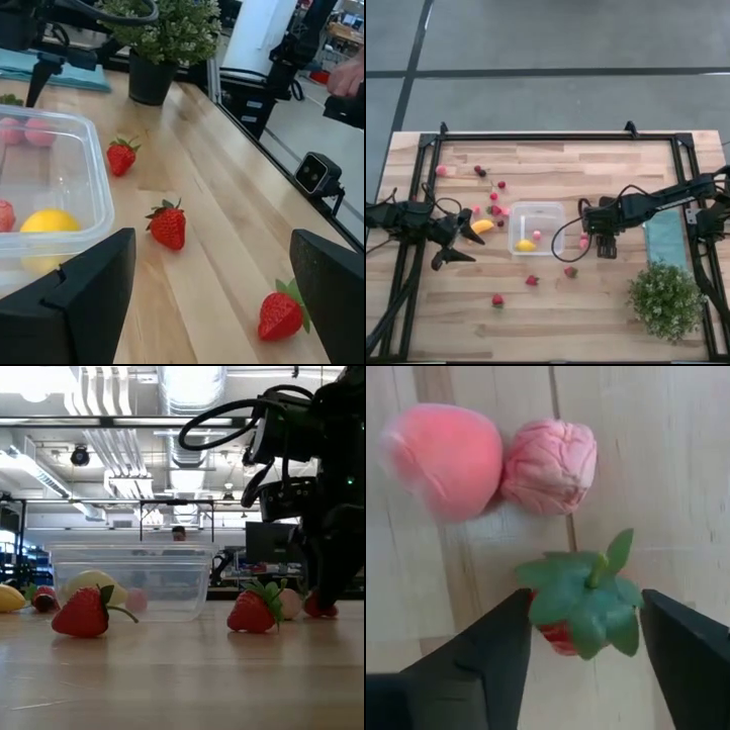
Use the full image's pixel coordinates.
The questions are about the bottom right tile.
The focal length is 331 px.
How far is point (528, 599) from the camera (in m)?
0.099
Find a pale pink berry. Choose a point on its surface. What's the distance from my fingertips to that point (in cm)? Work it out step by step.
Where the fingertips would meet: pixel (596, 604), depth ≈ 10.9 cm
Pale pink berry: pixel (551, 465), depth ≈ 8.8 cm
Ahead = object depth - fingertip depth = 8.8 - 10.9 = -2.1 cm
Right of the fingertips ≈ -1.4 cm
Down from the fingertips ≈ -4.1 cm
Total distance = √(ahead² + right² + down²) = √((-2.1)² + (-1.4)² + (-4.1)²) = 4.8 cm
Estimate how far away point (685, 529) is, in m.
0.116
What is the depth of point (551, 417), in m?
0.109
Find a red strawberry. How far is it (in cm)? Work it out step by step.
Location: (580, 609)
Edges: (575, 552), (602, 648)
Span in pixels = √((602 - 575)² + (648 - 552)²) = 100 px
Physical span ≈ 3.2 cm
Distance = focal length × physical span / span in pixels = 331 × 3.2 / 100 = 10.6 cm
